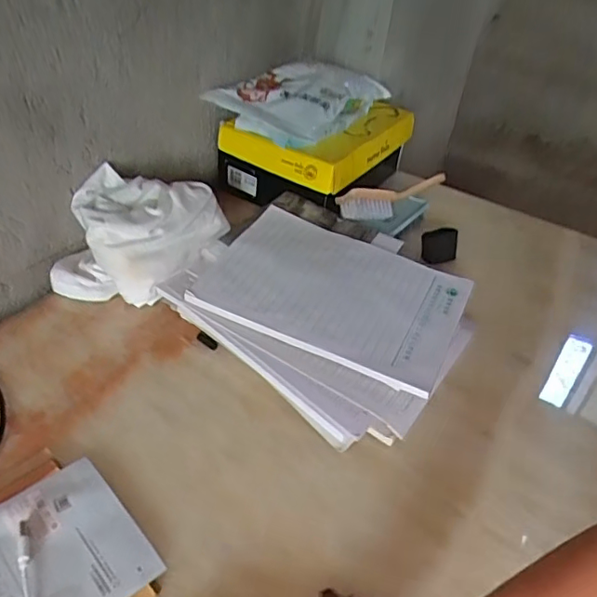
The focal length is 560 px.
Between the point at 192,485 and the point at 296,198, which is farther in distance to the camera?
the point at 296,198

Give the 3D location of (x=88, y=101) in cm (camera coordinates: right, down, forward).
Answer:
(-21.9, -20.5, 58.5)

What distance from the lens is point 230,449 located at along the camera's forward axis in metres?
0.486

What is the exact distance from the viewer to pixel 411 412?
0.504 metres

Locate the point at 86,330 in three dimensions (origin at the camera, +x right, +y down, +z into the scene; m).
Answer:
(-0.218, 0.033, 0.575)

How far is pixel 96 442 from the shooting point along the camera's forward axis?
1.557 feet

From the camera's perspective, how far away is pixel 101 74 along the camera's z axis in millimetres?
590

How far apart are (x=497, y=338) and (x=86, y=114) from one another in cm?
50.6

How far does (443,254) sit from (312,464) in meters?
0.371

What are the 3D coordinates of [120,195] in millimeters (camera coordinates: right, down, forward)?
(-198, -114, 621)

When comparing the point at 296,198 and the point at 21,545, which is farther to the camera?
the point at 296,198

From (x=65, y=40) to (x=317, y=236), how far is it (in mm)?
330

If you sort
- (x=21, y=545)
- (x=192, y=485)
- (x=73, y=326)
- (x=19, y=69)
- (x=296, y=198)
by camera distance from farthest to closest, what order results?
(x=296, y=198)
(x=73, y=326)
(x=19, y=69)
(x=192, y=485)
(x=21, y=545)

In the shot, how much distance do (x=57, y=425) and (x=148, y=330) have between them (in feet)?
0.460

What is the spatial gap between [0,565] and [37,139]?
0.382 meters

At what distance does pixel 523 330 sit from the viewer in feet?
2.150

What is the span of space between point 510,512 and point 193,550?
0.845ft

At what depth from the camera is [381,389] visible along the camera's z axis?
1.696 ft

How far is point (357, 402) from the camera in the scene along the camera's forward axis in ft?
1.640

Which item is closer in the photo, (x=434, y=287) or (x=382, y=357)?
(x=382, y=357)

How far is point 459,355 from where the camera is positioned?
1.880 feet

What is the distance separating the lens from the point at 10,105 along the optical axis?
0.511 meters

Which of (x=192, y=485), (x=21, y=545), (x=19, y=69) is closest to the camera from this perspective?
(x=21, y=545)
